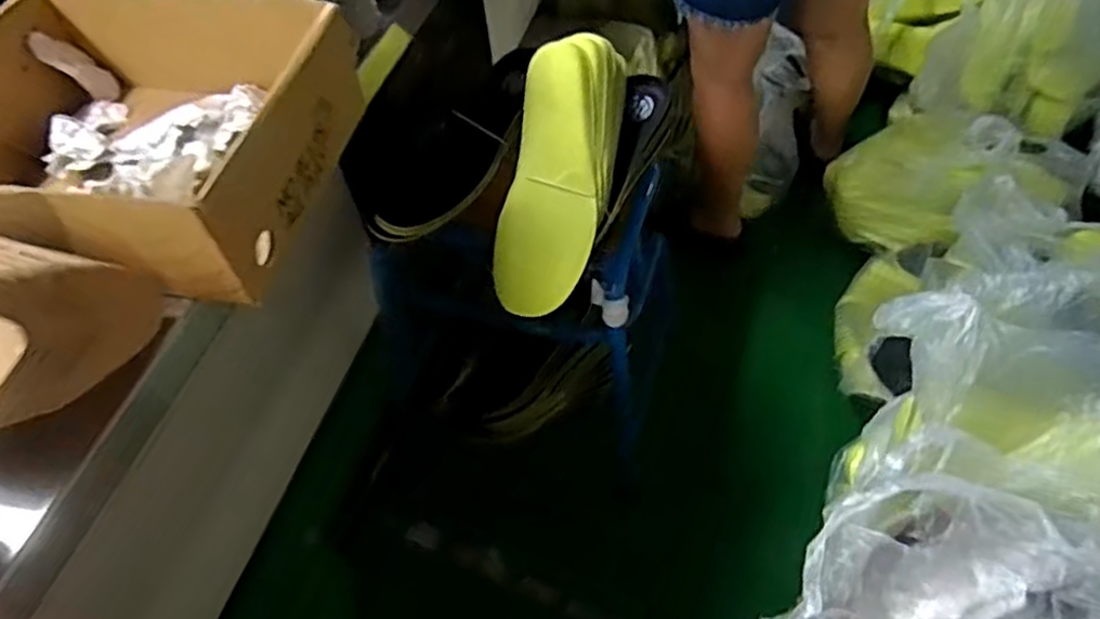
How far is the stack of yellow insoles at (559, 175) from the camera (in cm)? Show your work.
Opposite edges: (588, 33), (530, 316)
Real size ≈ 31.7 cm
Apparent size = √((588 − 530)² + (316 − 33)²) = 289 px
Focal length ≈ 750 px
Depth = focal length × real size ÷ apparent size = 750 × 31.7 ÷ 289 = 82.3 cm
